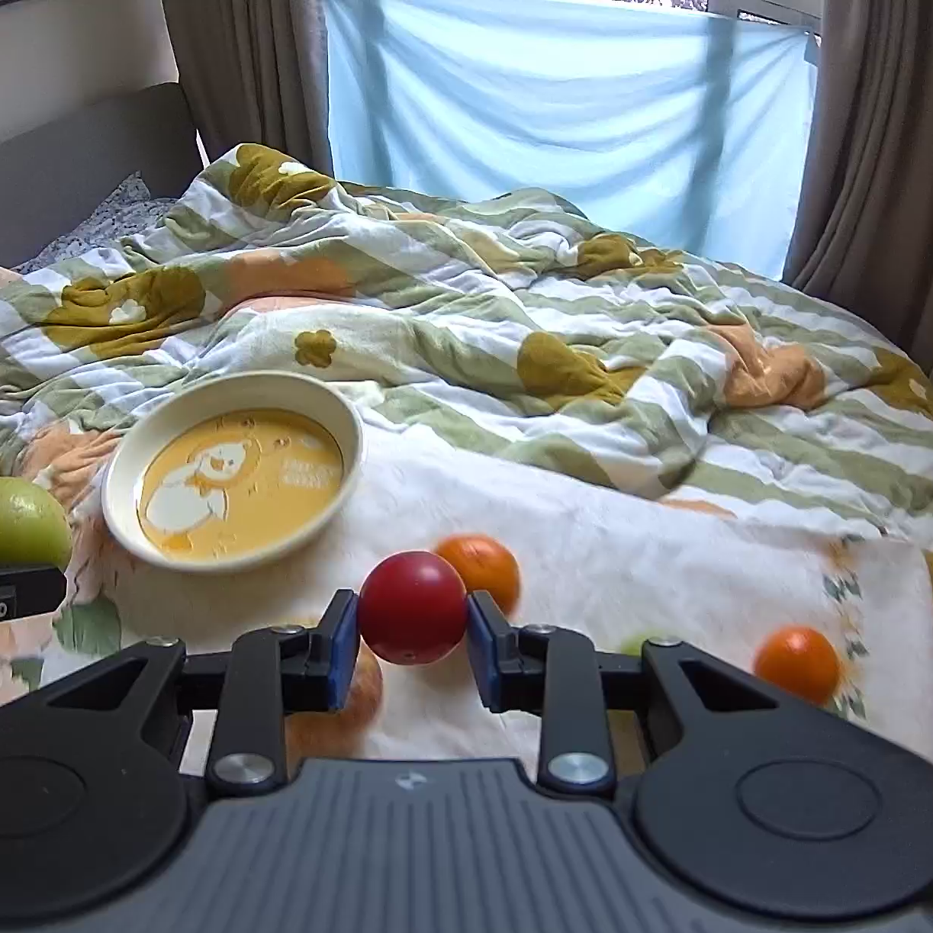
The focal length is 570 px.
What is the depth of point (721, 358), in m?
0.721
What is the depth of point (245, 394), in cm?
45.4
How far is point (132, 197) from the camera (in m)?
1.242
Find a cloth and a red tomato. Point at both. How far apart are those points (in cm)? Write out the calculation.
Cloth: pixel (513, 329), depth ≈ 77.4 cm
Red tomato: pixel (411, 600), depth ≈ 12.9 cm
Gap in the image plane ≈ 27.1 cm
Depth gap = 77.4 − 12.9 = 64.5 cm
Total distance = √(gap in the image plane² + depth gap²) = √(27.1² + 64.5²) = 70.0 cm
